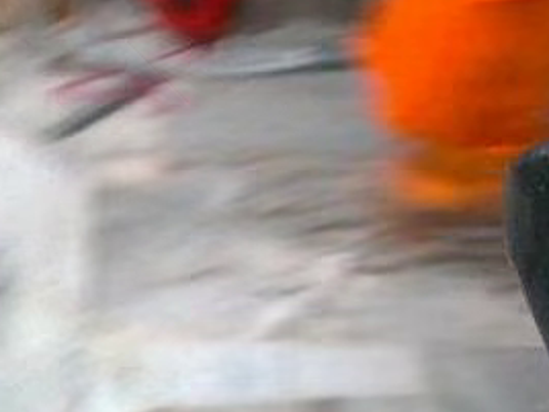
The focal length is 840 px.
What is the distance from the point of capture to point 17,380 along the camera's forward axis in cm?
89.7

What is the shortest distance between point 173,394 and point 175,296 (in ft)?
0.40

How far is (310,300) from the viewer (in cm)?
97.3

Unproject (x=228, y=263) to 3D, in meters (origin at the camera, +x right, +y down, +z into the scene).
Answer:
(-0.056, 0.067, 1.004)

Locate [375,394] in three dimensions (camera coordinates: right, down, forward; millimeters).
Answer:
(103, 193, 900)

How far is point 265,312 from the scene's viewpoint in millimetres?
959

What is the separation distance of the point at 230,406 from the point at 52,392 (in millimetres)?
190

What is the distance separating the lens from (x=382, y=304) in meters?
0.97

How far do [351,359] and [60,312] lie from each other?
32.9 centimetres

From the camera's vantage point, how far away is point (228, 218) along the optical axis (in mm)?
1052

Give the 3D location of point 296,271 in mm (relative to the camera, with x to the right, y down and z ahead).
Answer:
(23, 75, 999)

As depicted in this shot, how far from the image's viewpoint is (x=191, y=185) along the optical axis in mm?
1090

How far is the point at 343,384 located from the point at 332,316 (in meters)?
0.08

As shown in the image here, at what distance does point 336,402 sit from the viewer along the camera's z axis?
89.2 centimetres

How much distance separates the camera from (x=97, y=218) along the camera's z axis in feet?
3.44

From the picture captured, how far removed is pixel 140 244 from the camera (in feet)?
3.35
